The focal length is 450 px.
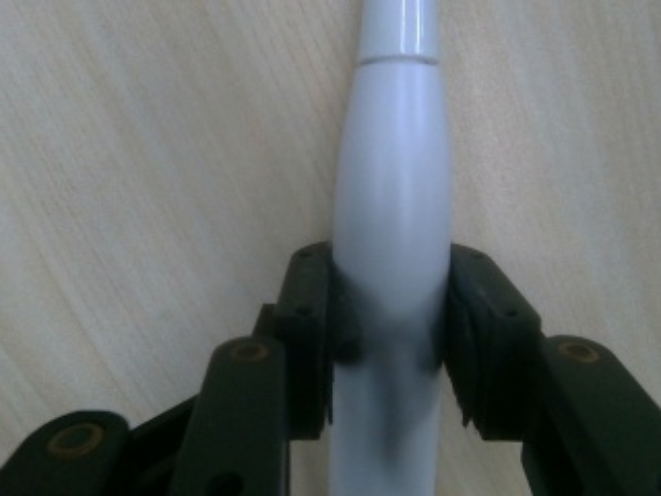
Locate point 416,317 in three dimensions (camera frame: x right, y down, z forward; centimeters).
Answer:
(1.6, 1.3, 8.5)

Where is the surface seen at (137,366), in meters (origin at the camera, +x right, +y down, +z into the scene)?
(-0.051, 0.032, 0.121)

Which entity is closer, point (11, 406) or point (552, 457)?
point (552, 457)

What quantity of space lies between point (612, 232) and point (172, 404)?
0.125 metres

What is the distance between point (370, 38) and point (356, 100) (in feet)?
0.039

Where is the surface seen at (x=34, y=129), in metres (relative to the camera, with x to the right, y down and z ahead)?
(-0.069, -0.027, 0.105)

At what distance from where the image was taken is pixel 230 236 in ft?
0.368

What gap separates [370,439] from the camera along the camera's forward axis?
0.090 meters

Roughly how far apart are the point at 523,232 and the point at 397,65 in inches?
2.25

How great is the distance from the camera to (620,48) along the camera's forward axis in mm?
101

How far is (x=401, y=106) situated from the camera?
0.079m

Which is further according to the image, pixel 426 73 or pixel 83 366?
pixel 83 366

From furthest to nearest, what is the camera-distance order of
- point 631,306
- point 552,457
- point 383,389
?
point 631,306 → point 383,389 → point 552,457

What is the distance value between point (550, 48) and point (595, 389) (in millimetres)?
78

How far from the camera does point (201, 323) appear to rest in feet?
0.387

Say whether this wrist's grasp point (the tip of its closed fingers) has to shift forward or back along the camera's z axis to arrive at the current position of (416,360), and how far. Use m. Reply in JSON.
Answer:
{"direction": "back", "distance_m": 0.025}

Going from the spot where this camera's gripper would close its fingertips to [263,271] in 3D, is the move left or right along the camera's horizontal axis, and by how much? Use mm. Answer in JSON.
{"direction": "left", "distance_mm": 29}

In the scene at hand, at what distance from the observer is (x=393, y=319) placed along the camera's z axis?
0.277ft

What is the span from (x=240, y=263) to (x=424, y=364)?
0.171 feet

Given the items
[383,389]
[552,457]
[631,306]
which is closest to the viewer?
[552,457]

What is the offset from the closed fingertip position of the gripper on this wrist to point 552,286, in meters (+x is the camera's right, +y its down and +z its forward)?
(0.046, 0.004, 0.004)

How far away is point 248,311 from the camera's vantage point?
4.61 inches

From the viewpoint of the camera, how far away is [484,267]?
0.086 m

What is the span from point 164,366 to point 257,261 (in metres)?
0.039

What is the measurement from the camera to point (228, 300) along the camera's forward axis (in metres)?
0.116

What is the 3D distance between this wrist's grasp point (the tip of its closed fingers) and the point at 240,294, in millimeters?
36
